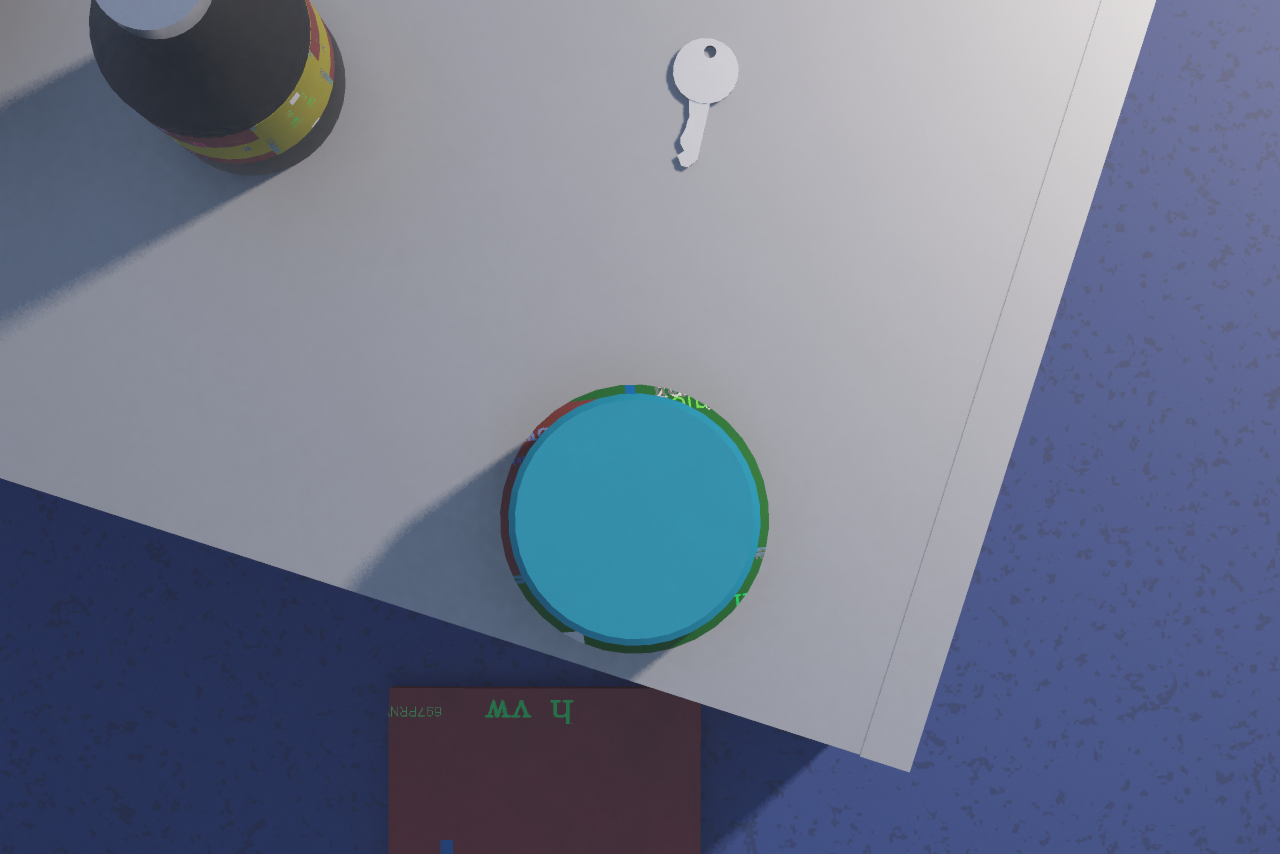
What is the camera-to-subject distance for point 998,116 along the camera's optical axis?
3.552 feet

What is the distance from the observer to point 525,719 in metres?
1.321

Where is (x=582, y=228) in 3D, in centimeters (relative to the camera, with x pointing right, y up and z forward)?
(-1.8, 6.4, 108.2)

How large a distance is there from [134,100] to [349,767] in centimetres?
45.6

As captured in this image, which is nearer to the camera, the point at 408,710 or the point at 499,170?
the point at 499,170

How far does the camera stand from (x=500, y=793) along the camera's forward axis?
1321 millimetres

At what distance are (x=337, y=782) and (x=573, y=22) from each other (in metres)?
0.382

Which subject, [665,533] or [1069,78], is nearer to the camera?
[665,533]

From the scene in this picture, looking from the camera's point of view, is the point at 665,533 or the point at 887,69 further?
the point at 887,69

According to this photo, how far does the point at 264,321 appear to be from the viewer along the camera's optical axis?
3.548 ft

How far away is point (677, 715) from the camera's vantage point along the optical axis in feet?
4.334

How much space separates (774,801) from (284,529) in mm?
325

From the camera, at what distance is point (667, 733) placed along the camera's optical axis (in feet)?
4.334

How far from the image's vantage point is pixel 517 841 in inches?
51.97

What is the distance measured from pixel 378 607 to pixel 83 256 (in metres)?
0.293

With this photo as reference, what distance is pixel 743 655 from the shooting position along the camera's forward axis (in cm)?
107.9

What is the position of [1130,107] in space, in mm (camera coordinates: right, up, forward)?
(195, 127, 1339)
